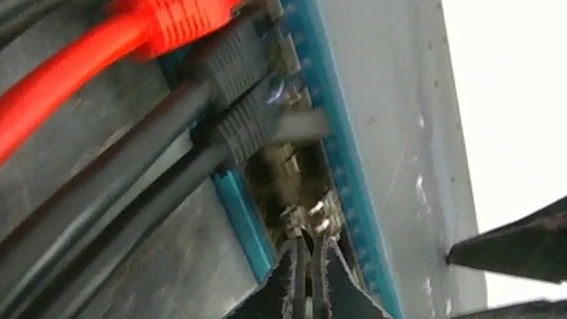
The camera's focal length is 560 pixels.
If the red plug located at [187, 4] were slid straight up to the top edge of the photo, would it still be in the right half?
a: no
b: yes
a: no
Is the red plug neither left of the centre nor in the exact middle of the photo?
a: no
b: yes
a: no
